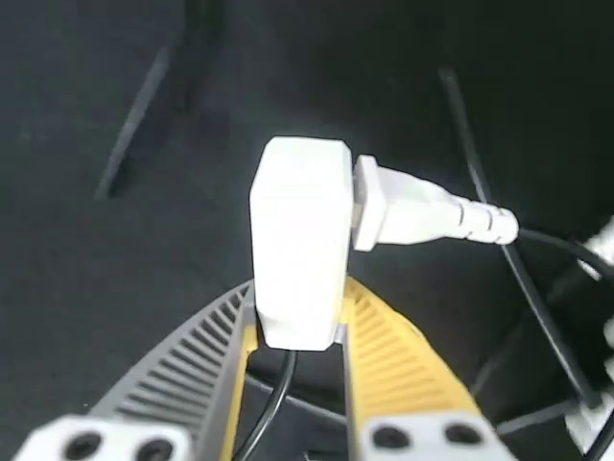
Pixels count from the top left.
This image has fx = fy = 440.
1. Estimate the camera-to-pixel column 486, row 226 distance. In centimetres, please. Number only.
11.3
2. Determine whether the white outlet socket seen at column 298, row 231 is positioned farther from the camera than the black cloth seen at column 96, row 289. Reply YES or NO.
NO
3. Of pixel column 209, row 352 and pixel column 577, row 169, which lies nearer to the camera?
pixel column 209, row 352
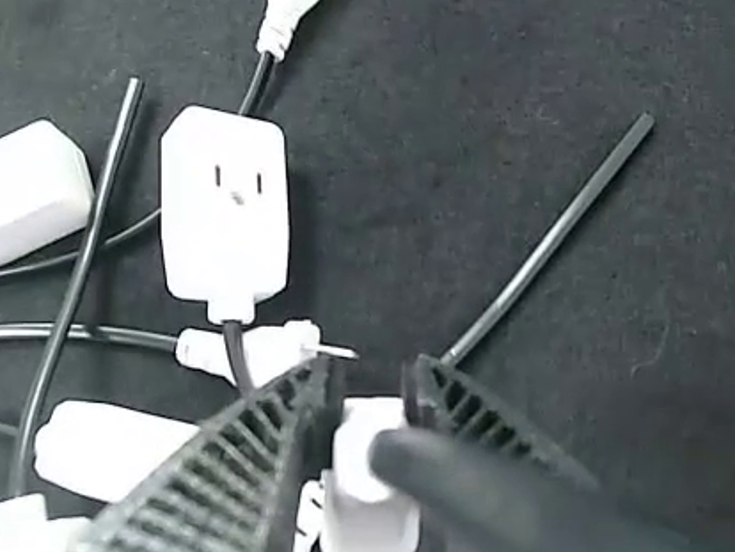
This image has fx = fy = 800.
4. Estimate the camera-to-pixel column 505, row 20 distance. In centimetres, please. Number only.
23.4
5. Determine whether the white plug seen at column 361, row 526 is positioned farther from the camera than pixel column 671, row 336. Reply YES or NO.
NO
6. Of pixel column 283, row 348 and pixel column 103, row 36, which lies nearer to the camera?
pixel column 283, row 348
